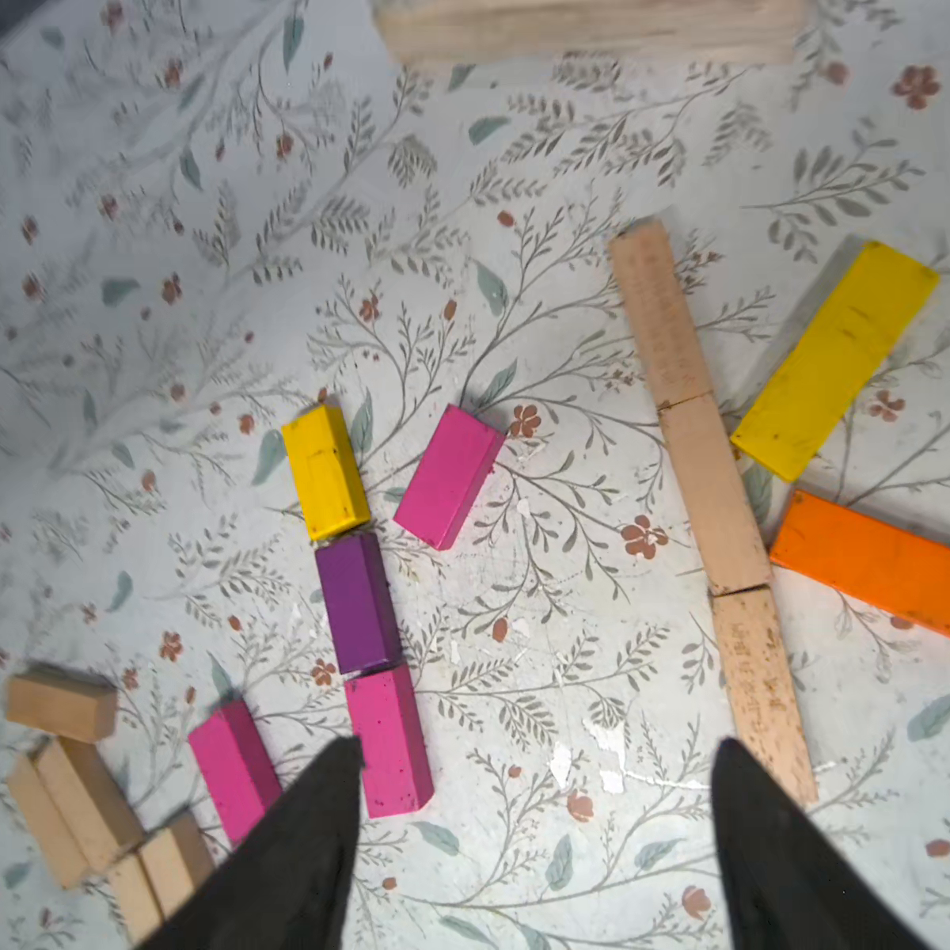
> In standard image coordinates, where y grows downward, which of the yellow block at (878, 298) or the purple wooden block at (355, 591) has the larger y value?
The purple wooden block.
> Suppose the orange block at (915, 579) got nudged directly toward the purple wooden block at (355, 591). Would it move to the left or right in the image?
Left.
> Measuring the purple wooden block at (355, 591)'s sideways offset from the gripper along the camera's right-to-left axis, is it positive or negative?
Positive.
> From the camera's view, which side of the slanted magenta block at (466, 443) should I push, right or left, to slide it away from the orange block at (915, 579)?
Right.
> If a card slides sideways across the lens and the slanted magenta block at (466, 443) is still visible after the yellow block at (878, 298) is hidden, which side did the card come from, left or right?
Right.
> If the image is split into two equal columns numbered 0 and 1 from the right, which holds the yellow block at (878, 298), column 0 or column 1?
Column 0.
